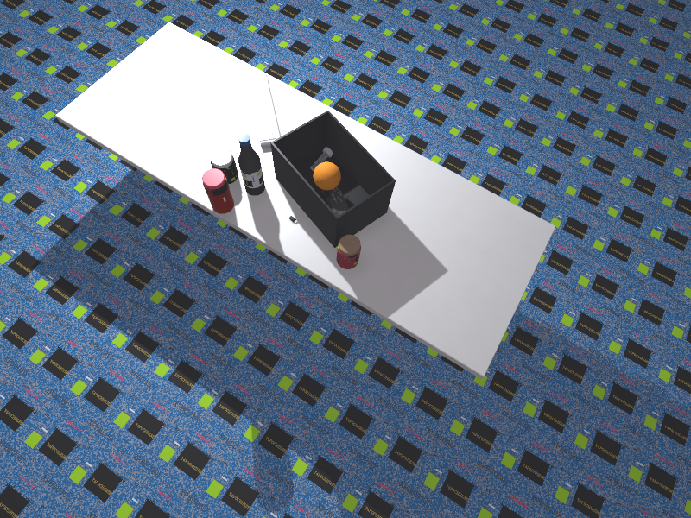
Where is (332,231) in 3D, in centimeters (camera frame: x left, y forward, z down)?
(3.4, 121.9, -7.5)

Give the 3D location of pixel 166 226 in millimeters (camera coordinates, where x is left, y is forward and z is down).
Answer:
(794, 1968, -144)

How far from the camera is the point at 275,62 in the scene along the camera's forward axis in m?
2.414

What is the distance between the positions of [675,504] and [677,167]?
1592 mm

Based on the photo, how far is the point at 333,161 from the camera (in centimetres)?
141.3

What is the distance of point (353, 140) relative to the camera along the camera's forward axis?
124.8cm

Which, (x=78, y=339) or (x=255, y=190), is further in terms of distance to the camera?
(x=78, y=339)

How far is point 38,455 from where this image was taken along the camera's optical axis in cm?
156.9

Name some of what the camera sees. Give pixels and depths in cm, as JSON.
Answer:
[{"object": "bottle", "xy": [250, 167], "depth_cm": 121.9}, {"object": "hammer", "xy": [270, 112], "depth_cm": 145.1}, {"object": "jar", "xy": [348, 251], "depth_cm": 117.2}]

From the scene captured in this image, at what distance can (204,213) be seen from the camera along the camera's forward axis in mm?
2006

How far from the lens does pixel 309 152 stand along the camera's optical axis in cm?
138.0

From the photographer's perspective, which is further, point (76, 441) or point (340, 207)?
point (76, 441)

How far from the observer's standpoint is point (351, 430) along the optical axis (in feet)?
5.460

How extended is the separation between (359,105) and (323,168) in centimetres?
120.7

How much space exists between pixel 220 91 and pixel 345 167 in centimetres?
51.8

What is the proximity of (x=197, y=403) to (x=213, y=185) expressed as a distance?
0.910 metres

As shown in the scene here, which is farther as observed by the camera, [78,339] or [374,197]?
[78,339]

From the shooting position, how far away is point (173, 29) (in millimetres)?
1615
